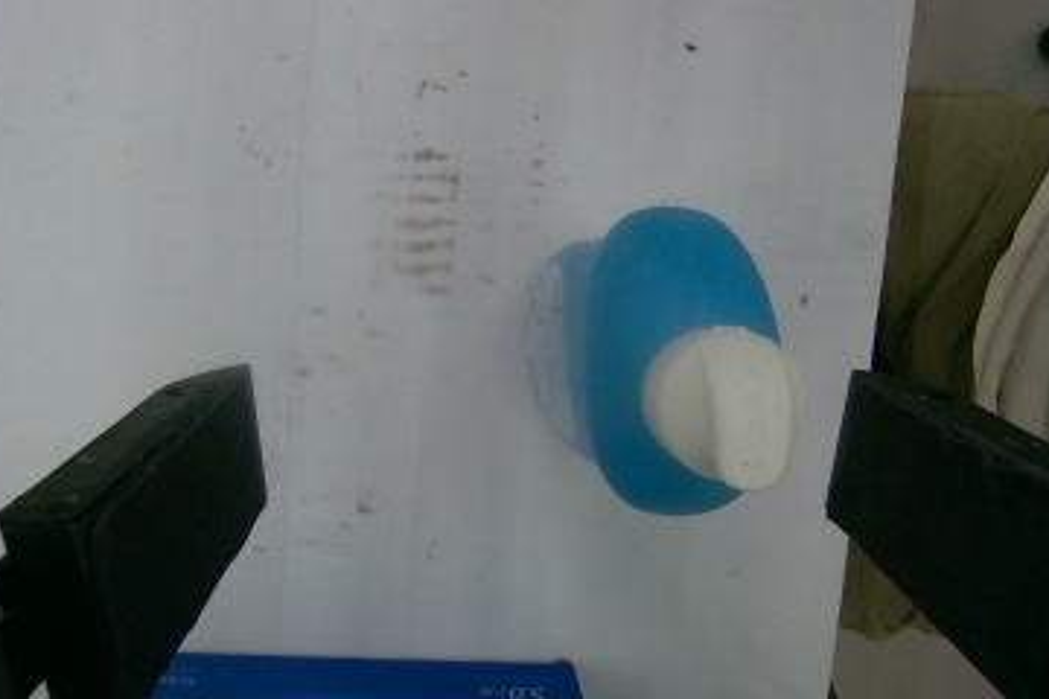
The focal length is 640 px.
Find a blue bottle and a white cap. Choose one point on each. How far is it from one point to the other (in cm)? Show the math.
Blue bottle: at (668, 385), depth ≈ 13.8 cm
White cap: at (724, 382), depth ≈ 12.9 cm
Difference in the image plane ≈ 0.9 cm
Depth difference = 13.8 - 12.9 = 0.9 cm
Distance = √(difference in the image plane² + depth difference²) = √(0.9² + 0.9²) = 1.3 cm
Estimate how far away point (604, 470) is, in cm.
16.8
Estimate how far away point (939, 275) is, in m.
0.442
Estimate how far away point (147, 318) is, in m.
0.313
